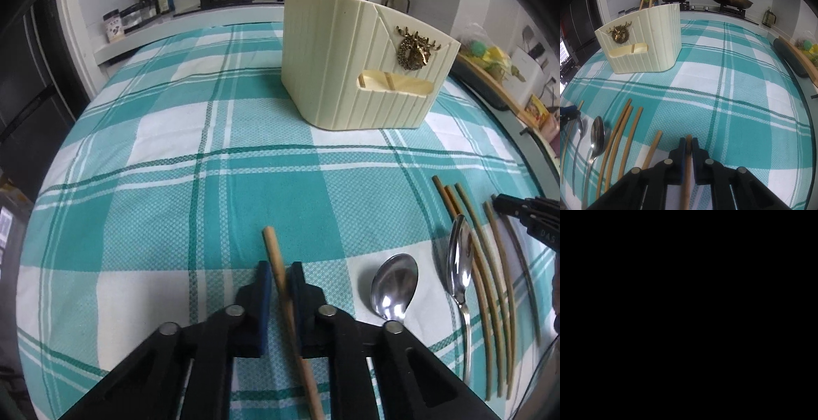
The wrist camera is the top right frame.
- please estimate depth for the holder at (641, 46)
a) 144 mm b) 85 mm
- a
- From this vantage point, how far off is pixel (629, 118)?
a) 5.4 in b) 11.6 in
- a
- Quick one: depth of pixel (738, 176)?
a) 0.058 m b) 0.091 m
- a
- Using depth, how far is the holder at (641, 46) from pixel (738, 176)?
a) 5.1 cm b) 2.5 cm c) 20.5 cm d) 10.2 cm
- c
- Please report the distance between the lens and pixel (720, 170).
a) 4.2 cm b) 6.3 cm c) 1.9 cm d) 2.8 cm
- b
